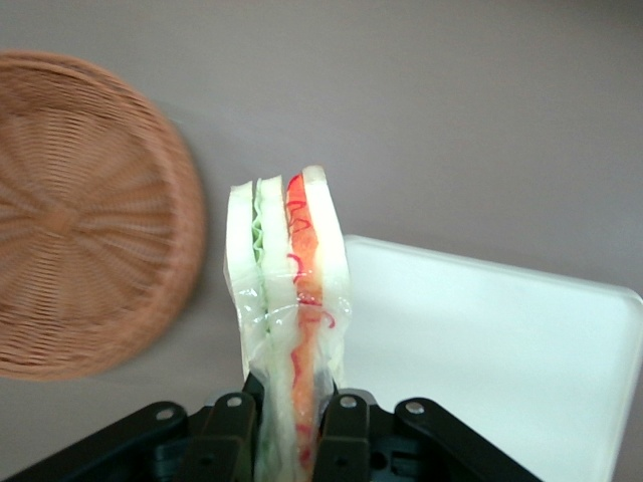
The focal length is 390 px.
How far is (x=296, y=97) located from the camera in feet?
1.328

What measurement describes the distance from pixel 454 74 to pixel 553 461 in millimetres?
451

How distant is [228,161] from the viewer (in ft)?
1.323

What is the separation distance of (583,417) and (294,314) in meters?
0.464

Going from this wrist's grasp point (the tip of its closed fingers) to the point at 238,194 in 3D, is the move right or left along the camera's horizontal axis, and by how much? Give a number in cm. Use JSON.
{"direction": "left", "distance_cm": 2.7}

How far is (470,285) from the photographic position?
0.428 meters

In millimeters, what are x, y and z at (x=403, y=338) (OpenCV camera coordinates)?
(87, 102, 427)

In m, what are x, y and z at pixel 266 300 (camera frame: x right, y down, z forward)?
(-0.022, 0.021, 0.149)

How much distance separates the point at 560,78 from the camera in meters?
0.421

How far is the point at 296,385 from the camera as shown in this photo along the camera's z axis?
0.444 feet

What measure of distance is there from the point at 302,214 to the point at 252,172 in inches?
10.15

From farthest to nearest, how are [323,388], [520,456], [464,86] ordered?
[520,456] > [464,86] > [323,388]

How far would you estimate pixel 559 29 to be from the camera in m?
0.417

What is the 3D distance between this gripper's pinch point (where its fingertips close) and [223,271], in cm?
26.4

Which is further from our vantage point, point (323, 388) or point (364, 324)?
point (364, 324)

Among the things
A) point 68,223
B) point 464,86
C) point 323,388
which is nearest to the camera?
point 323,388

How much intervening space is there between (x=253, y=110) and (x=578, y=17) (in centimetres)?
36.3

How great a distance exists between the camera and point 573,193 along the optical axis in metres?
0.431

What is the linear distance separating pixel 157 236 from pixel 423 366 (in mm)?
314

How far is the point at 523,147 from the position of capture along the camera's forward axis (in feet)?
1.390

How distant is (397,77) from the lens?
41.0cm

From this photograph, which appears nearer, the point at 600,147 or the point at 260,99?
the point at 260,99

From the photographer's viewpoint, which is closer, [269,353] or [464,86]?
[269,353]

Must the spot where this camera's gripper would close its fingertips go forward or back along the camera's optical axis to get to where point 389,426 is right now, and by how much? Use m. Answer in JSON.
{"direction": "back", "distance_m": 0.052}

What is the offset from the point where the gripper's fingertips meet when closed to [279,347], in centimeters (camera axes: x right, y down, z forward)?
(-0.4, -1.5, -2.1)

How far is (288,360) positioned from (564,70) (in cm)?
45.5

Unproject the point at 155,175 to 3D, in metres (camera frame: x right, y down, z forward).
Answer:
(-0.167, -0.070, 0.384)
